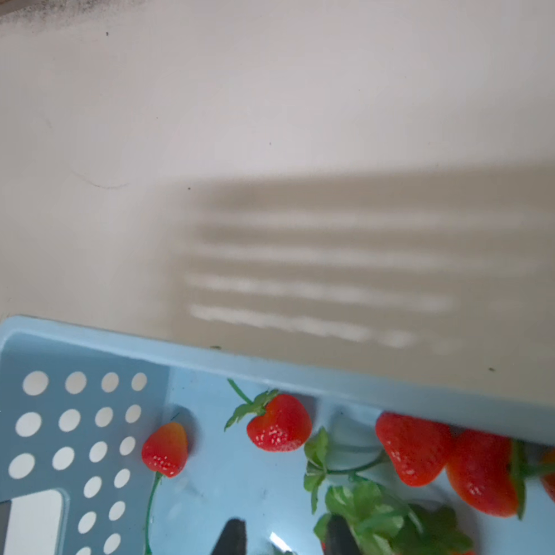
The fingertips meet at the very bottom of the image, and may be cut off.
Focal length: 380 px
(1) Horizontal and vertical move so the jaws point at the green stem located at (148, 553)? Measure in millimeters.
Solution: left 64 / down 92
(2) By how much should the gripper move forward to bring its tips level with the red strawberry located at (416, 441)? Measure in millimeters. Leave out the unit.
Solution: 36
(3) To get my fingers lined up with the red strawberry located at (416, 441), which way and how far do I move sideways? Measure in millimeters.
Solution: right 48
